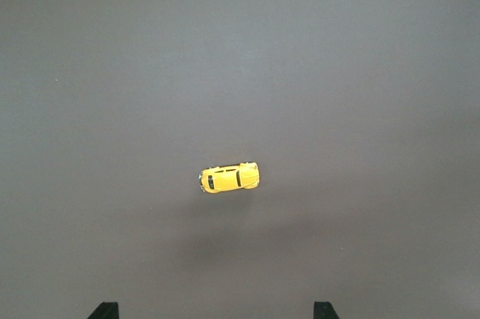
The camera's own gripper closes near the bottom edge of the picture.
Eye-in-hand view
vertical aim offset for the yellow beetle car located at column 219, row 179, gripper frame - 0.031 metres up
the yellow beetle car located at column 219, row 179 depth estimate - 0.589 metres
